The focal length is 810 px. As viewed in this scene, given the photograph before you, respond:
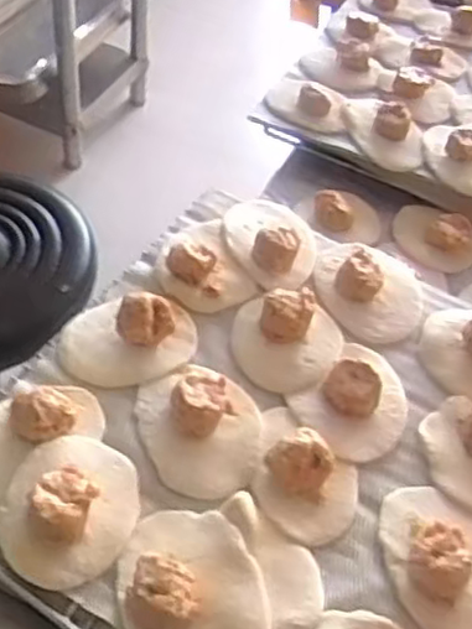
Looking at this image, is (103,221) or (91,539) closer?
(91,539)

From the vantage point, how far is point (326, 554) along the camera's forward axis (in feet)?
1.856

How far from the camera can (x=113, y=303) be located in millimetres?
681

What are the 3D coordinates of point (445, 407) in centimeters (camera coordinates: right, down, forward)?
(15.8, 6.8, 64.2)

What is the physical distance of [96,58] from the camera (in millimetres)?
1968

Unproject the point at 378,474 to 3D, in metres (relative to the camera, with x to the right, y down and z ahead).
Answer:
(0.100, 0.111, 0.607)

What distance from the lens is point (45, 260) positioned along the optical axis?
0.976 metres

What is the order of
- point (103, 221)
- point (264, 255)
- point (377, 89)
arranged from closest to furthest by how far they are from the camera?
1. point (264, 255)
2. point (377, 89)
3. point (103, 221)

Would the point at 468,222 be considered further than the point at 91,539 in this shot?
Yes

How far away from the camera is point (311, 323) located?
67.5 centimetres

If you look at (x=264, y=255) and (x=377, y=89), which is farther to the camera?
(x=377, y=89)

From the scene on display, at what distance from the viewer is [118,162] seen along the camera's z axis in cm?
201.9

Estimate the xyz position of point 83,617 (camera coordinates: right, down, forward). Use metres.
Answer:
(-0.094, 0.181, 0.527)

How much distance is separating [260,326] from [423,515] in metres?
0.183

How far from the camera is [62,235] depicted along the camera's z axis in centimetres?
99.8

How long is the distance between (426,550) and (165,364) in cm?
22.8

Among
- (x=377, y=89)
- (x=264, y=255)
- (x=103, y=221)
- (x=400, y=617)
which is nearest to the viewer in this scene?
(x=400, y=617)

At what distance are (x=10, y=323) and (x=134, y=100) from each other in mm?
1327

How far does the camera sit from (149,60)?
84.76 inches

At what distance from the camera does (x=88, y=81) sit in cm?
195.6

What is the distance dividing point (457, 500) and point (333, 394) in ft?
0.356

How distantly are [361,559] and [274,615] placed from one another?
0.072 meters

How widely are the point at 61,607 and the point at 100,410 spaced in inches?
5.46
